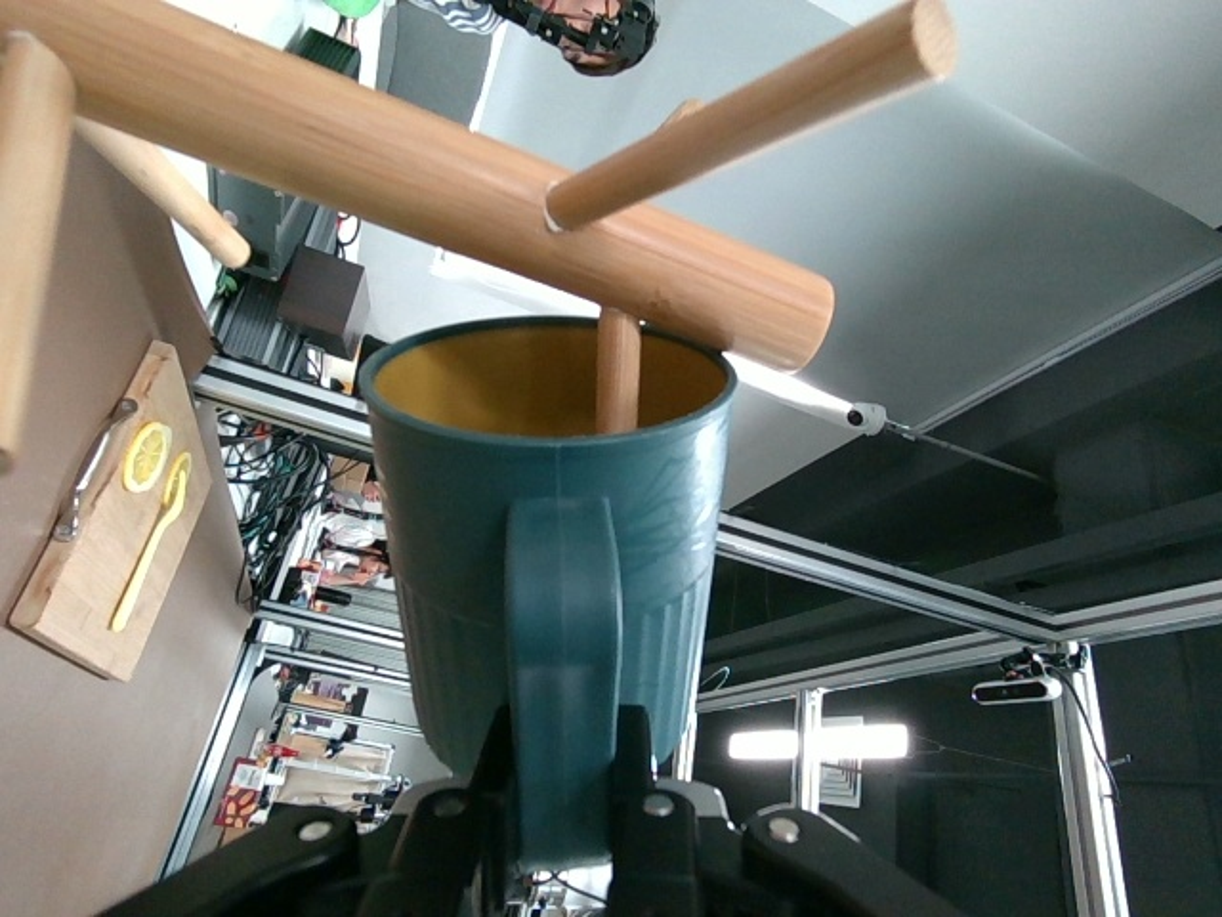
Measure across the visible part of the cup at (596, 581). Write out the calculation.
True span ≈ 6.6 cm
Edge pixels: (401, 614), (712, 562)
Span in pixels = √((712 − 401)² + (614 − 562)²) = 315 px
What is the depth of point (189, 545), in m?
0.94
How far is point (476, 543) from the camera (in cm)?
13.4
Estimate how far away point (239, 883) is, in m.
0.10
